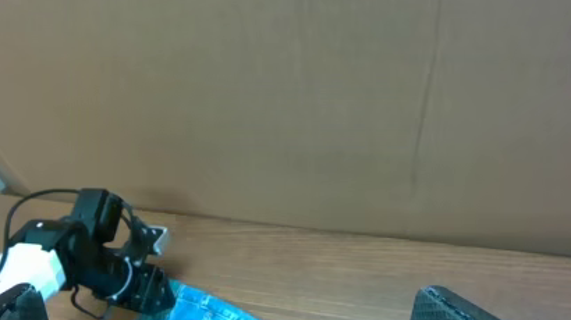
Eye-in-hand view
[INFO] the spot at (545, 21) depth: 46.3 centimetres
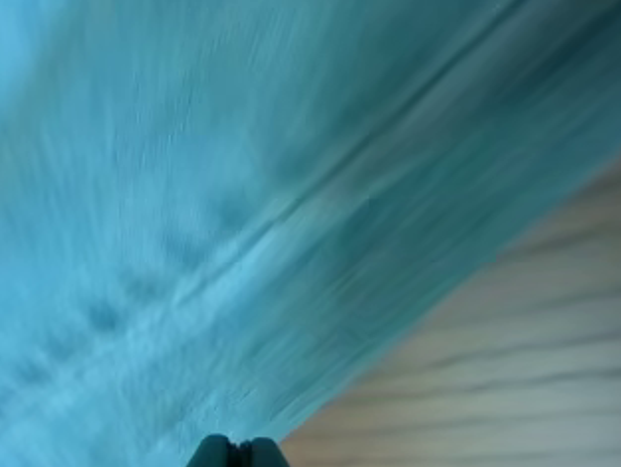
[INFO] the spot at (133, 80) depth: 13.6 centimetres
